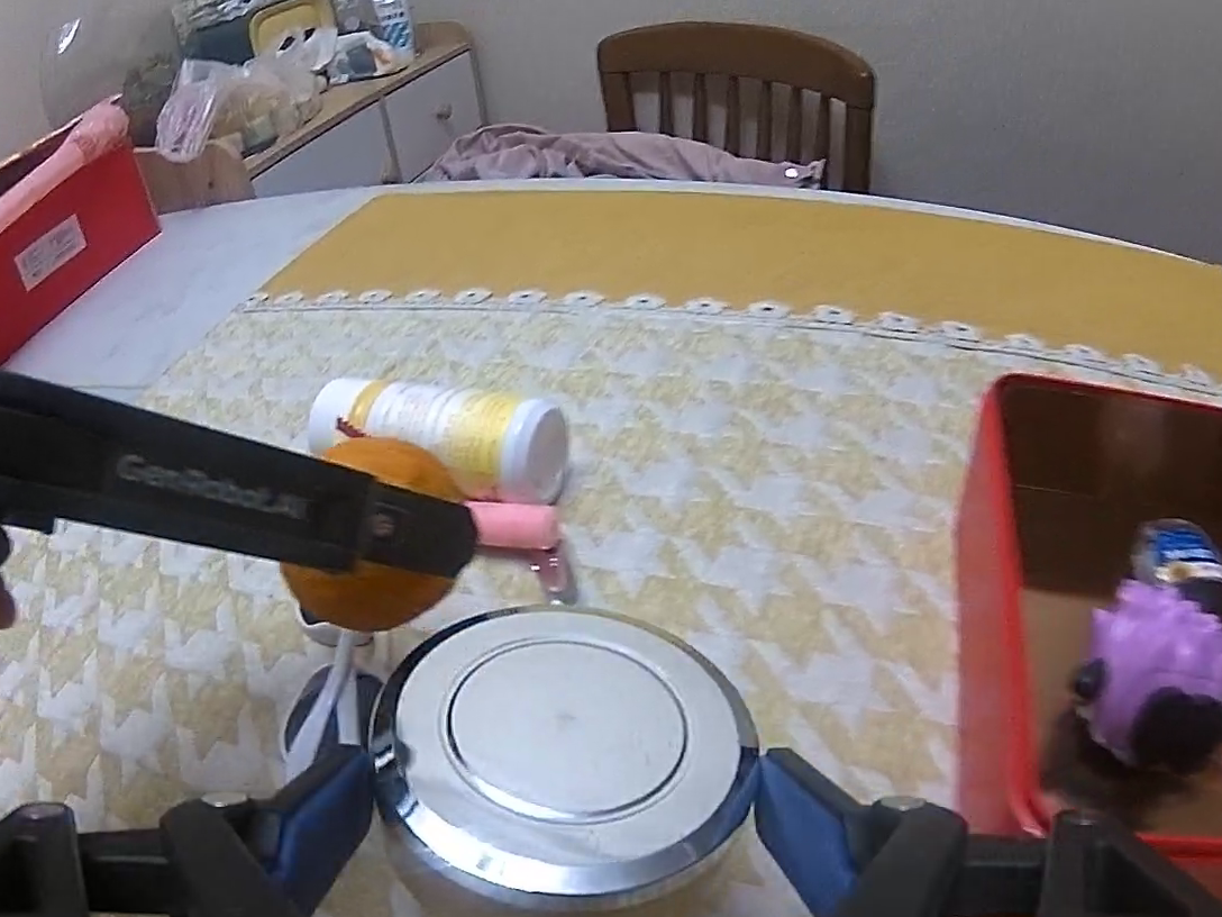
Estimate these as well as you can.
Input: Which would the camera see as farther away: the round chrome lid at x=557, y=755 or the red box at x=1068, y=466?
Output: The red box.
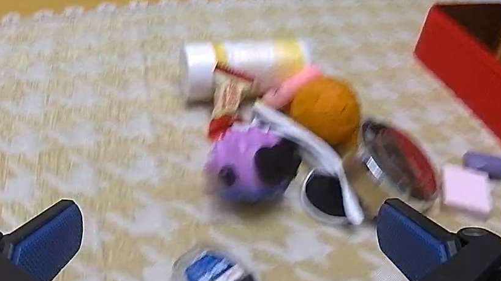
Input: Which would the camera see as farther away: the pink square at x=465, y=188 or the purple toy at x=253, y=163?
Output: The pink square.
